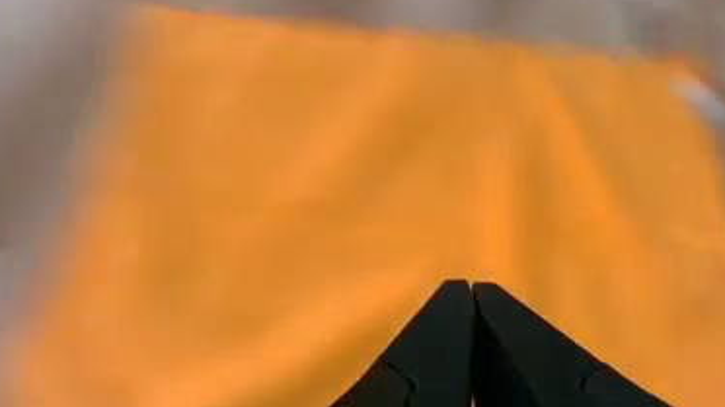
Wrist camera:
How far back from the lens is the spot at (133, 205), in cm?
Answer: 35.3
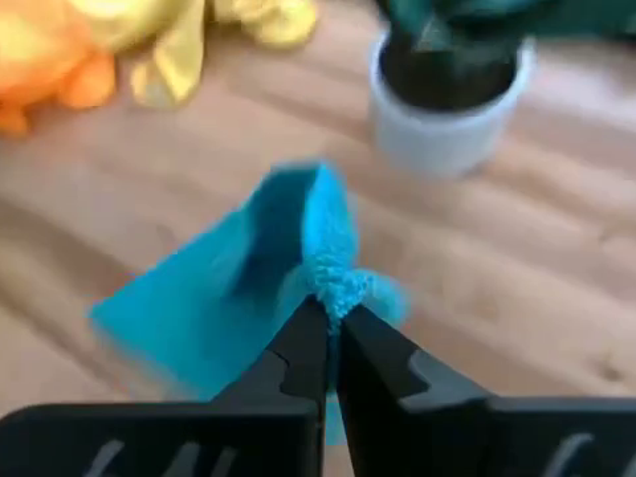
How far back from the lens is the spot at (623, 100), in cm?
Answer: 32.8
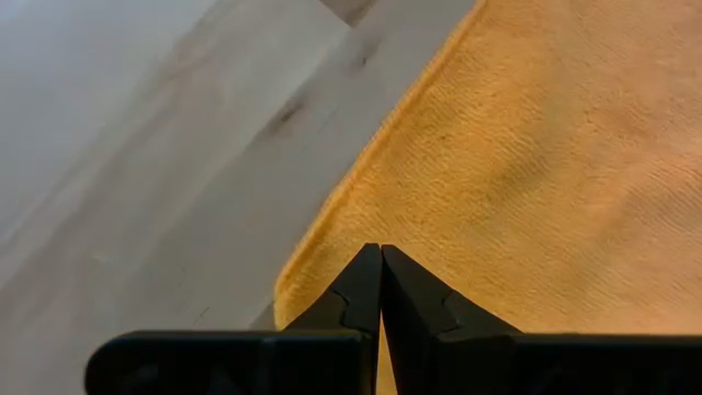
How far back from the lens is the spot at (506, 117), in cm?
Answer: 13.7
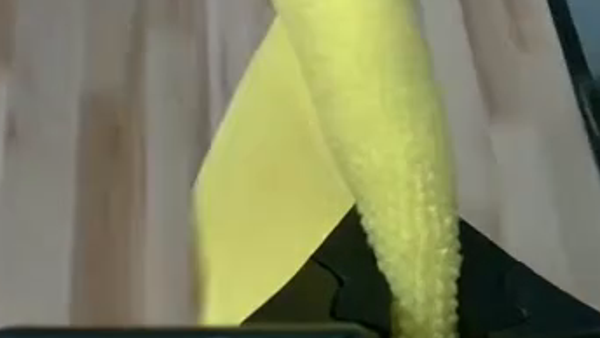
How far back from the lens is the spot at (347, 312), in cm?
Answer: 6.2
